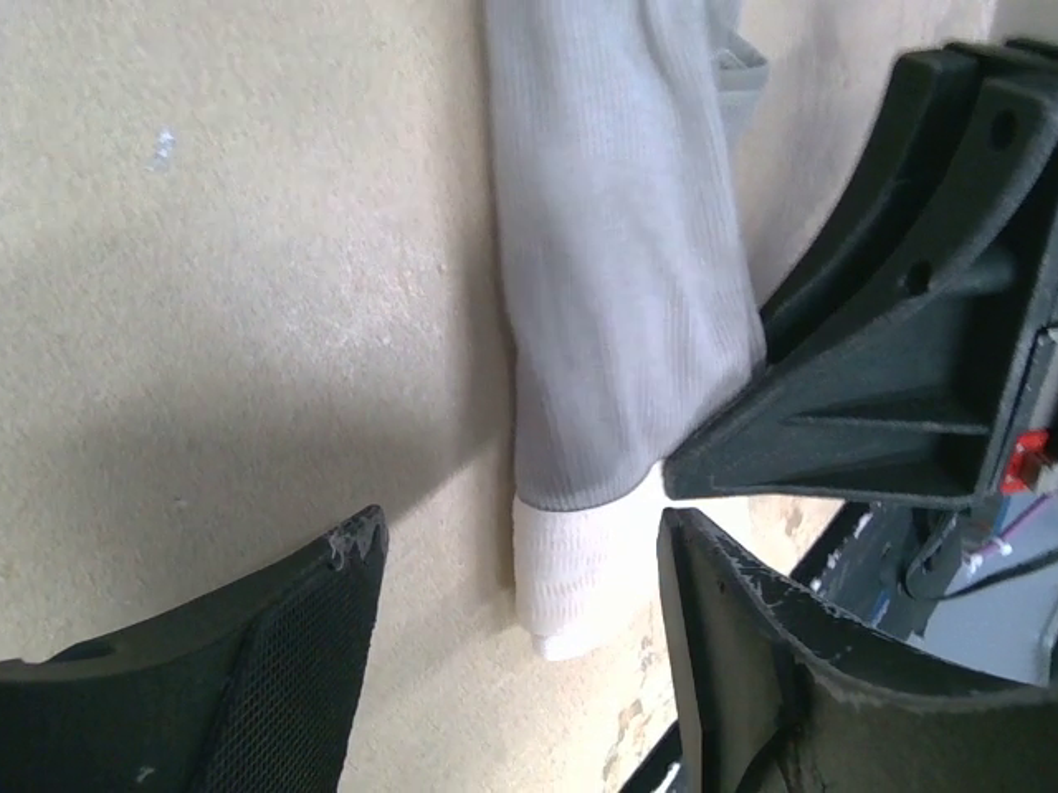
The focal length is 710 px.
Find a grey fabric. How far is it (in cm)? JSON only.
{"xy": [629, 78], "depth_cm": 15.1}
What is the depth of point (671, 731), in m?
0.264
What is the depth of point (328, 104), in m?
0.130
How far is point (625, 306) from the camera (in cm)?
15.9
